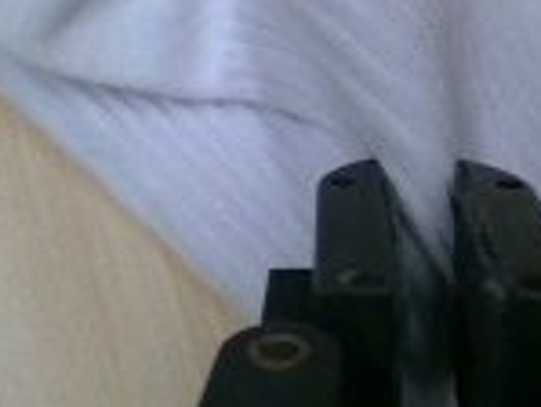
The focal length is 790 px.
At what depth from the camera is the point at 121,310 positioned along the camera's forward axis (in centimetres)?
12.6

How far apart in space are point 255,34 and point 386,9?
0.020m

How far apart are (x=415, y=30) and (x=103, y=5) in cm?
4.7

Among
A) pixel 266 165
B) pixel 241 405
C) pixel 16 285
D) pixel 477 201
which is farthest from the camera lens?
pixel 16 285

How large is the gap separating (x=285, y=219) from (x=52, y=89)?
4.2 centimetres

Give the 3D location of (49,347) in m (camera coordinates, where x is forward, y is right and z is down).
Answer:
(0.125, -0.033, 0.022)

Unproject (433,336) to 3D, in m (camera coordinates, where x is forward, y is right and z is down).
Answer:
(0.091, 0.019, 0.015)

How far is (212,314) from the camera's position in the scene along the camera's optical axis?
117 millimetres

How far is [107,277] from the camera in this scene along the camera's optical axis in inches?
5.01

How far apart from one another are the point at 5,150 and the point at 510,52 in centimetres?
8.3

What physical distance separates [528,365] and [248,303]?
0.043 m

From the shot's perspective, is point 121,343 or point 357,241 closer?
point 357,241

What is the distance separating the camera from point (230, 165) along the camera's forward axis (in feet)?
0.355

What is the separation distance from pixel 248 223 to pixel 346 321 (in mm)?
35

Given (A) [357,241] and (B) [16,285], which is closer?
(A) [357,241]

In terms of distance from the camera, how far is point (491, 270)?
7.6 centimetres

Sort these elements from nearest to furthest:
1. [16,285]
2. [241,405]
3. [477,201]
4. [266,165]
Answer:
[241,405] < [477,201] < [266,165] < [16,285]

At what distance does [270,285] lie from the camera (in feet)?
0.276

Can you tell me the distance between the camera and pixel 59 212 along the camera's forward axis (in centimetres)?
13.1

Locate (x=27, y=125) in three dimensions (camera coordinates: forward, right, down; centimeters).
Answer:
(13.6, -4.0, -1.3)

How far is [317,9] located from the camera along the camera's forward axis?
0.327 feet

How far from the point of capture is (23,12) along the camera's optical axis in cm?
11.2

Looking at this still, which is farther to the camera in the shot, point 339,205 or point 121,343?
point 121,343
